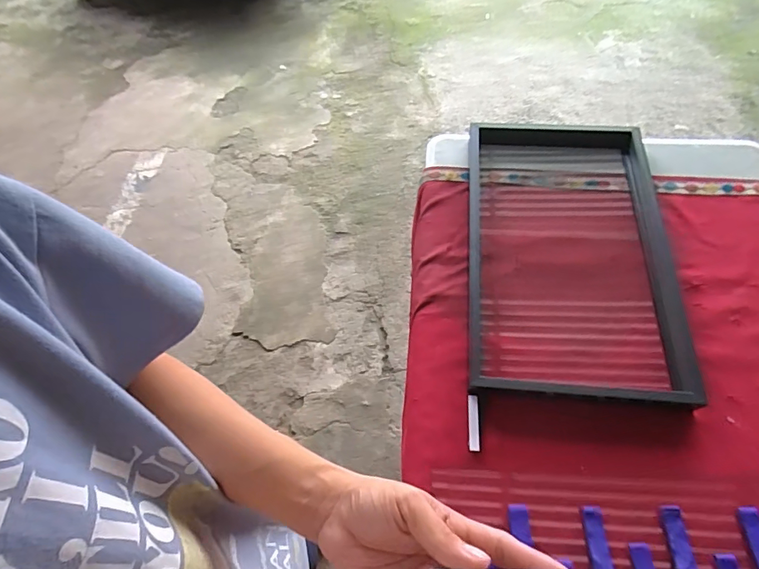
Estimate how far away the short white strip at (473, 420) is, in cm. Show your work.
Endpoints: (473, 394), (474, 452)
Physical span ≈ 8.8 cm
Apparent span = √((474 − 473)² + (452 − 394)²) = 58 px
Focal length ≈ 450 px
Depth = focal length × physical span / apparent span = 450 × 8.8 / 58 = 68.3 cm
